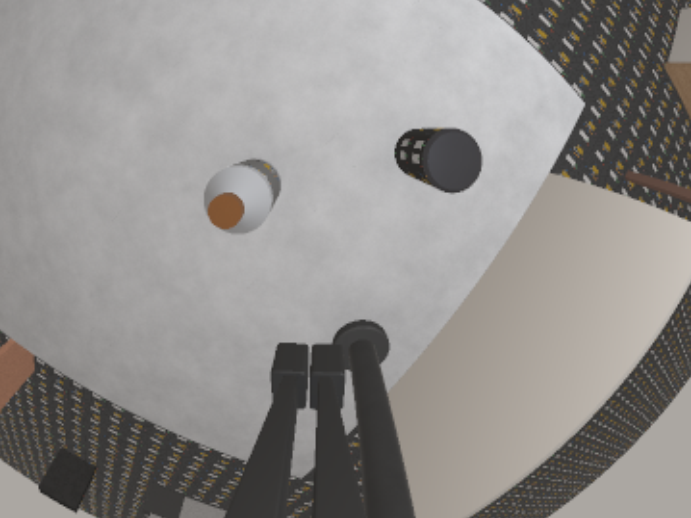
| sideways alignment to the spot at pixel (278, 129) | 2.2 inches to the left |
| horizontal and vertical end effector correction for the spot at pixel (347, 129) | 1.2 inches to the right / 3.6 inches up |
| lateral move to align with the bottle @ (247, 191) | 2.6 inches to the left |
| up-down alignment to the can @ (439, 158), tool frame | 2.5 inches up |
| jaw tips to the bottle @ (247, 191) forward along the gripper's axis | 8.3 inches |
